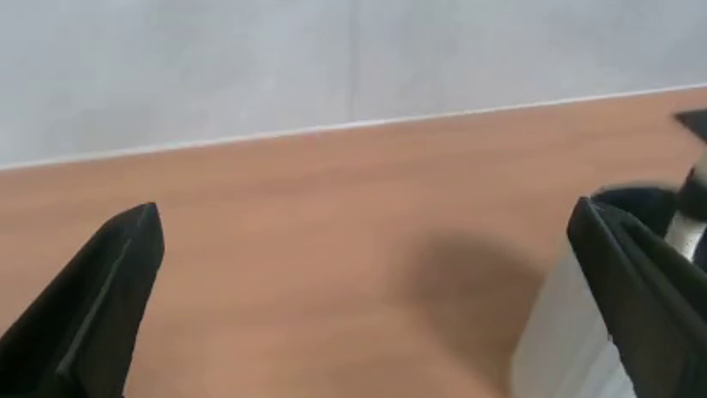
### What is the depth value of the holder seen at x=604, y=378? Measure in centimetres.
41.6

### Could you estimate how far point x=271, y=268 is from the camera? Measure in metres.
0.653

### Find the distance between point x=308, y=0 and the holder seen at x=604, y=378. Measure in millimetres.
588

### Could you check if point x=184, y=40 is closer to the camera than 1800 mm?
yep

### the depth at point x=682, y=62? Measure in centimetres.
100.9

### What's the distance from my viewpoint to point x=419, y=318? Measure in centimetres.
60.5

